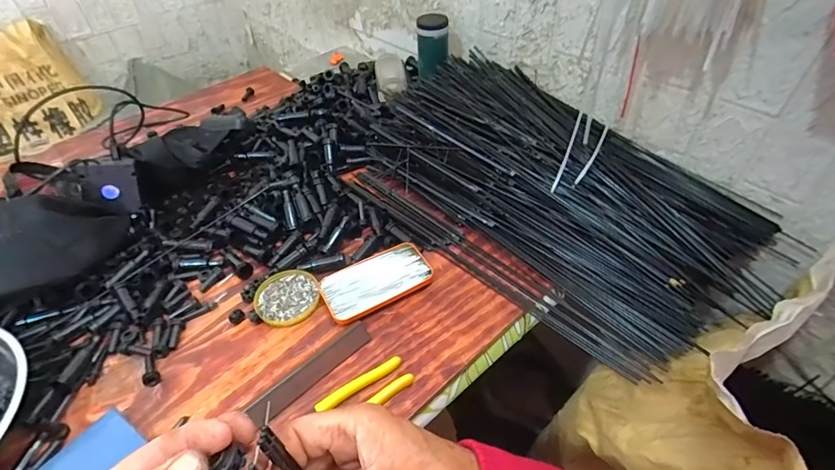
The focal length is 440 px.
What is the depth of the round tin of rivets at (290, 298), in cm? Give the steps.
Edge pixels: (253, 298), (320, 298)
True size ≈ 9.0 cm
Size in the image = 320 - 253 = 67 px
Distance = focal length · true size / size in the image = 440 · 9.0 / 67 = 59.1 cm
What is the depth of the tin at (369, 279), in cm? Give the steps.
Edge pixels: (326, 306), (425, 259)
True size ≈ 14.7 cm
Size in the image = √((425 - 326)² + (306 - 259)²) = 110 px
Distance = focal length · true size / size in the image = 440 · 14.7 / 110 = 58.8 cm
